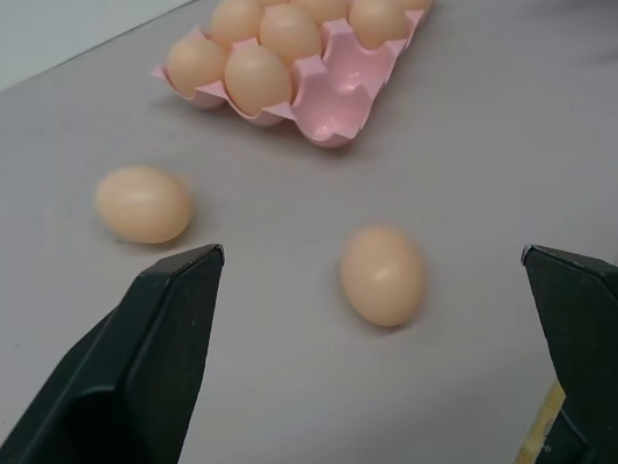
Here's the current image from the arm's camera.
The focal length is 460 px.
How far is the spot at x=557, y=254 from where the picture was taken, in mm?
88
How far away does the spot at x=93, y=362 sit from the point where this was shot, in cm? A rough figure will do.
6
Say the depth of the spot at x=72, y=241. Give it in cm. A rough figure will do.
24
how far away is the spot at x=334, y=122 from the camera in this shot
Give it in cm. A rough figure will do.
28
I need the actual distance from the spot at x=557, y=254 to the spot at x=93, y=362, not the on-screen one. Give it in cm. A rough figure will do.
8
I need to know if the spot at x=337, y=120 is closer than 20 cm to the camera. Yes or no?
No
